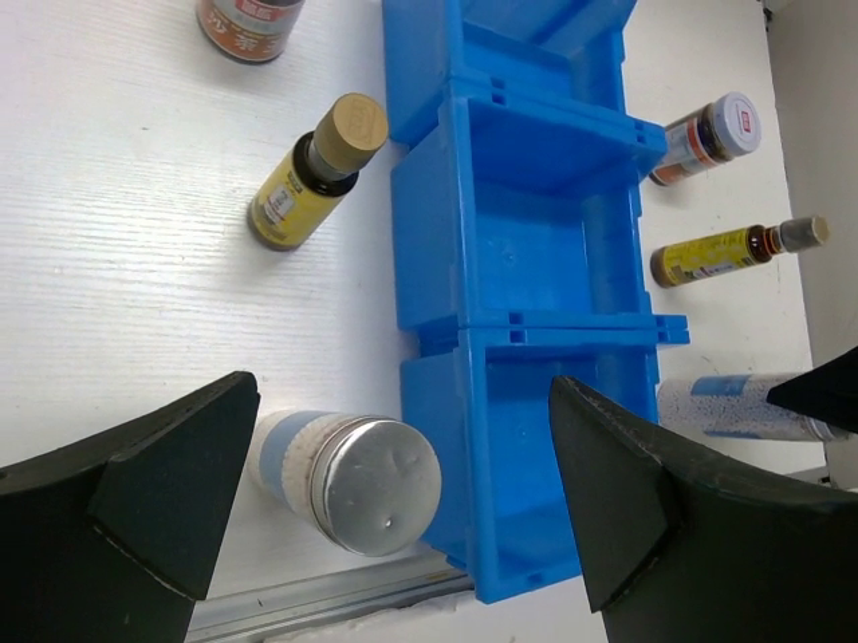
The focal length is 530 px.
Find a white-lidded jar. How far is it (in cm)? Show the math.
Location: (358, 476)
Endpoints: (338, 544), (349, 414)
Size in pixels = √((349 - 338)² + (544 - 414)²) = 130 px
Real size ≈ 5.3 cm
Distance from the camera = focal length · real size / size in pixels = 530 · 5.3 / 130 = 21.6 cm
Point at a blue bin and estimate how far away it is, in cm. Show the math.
Location: (475, 395)
Endpoints: (542, 330), (556, 581)
Size in pixels = √((556 - 542)² + (581 - 330)²) = 251 px
Real size ≈ 14.9 cm
Distance from the camera = focal length · real size / size in pixels = 530 · 14.9 / 251 = 31.5 cm
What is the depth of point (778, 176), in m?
0.71
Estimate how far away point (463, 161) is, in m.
0.31
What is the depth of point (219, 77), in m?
0.36
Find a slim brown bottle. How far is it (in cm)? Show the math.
Location: (695, 260)
Endpoints: (735, 230), (744, 266)
Size in pixels = √((744 - 735)² + (266 - 230)²) = 37 px
Real size ≈ 3.5 cm
Distance from the camera = focal length · real size / size in pixels = 530 · 3.5 / 37 = 50.1 cm
